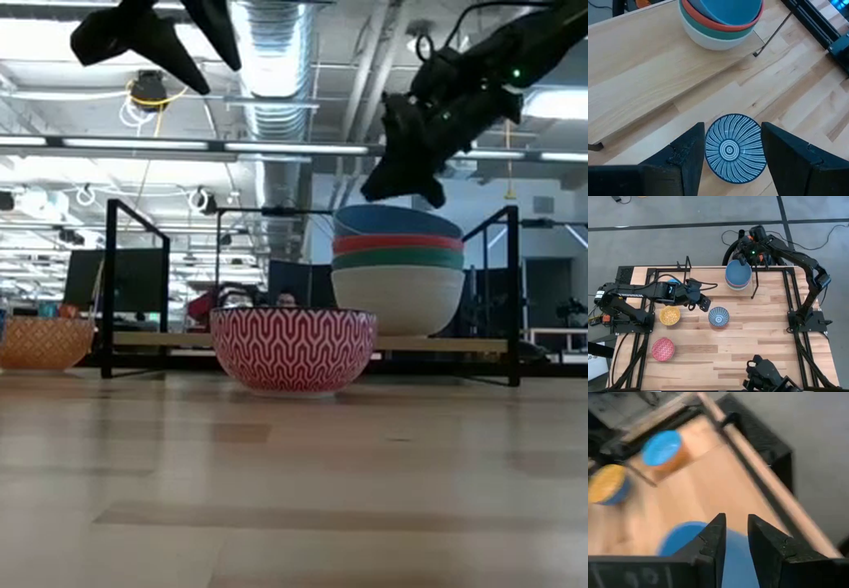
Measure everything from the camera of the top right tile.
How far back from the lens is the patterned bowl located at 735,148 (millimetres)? 358 millimetres
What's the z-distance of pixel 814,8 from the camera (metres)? 0.576 metres
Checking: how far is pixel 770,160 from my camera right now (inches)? 3.6 inches
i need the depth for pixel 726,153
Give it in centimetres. 35.0 centimetres
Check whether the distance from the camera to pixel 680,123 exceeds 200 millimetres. yes
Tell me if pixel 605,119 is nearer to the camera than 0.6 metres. yes
